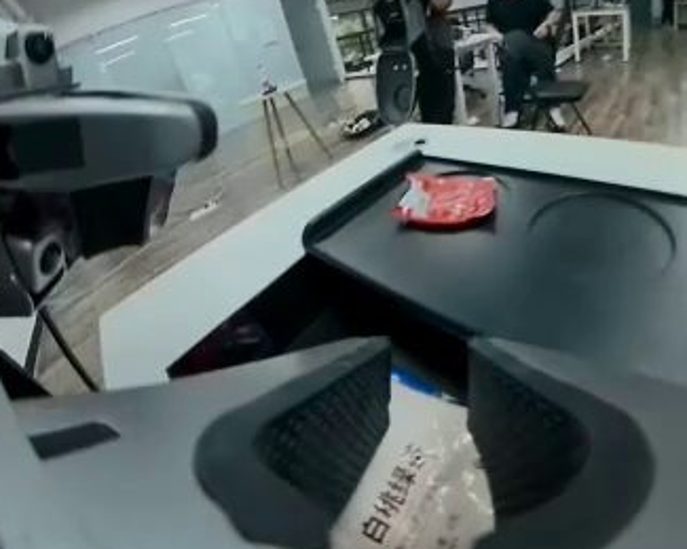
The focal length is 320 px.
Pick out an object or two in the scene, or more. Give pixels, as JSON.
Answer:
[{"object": "white printed packet", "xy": [419, 518]}]

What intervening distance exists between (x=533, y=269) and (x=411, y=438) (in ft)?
0.399

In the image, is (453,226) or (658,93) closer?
(453,226)

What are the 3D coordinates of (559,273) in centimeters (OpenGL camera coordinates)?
(10.5, -0.5, -13.8)

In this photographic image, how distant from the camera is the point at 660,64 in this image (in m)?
2.006

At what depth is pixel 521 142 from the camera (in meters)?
0.382

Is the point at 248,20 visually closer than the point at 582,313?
No

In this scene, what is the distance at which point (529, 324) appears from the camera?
12.8 centimetres

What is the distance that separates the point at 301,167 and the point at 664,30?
6306 millimetres

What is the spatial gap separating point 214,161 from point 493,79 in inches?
135.19

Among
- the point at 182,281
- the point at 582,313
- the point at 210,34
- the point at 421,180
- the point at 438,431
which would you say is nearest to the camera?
the point at 582,313

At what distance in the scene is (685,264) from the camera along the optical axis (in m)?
0.102

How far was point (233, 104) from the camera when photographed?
5168mm

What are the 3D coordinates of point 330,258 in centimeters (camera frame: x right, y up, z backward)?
(-0.8, 1.0, -21.3)

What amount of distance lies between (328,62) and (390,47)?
4.868 meters

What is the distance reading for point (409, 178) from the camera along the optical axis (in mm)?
232

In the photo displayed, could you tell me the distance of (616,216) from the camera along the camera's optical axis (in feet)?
0.470

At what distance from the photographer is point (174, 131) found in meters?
0.107
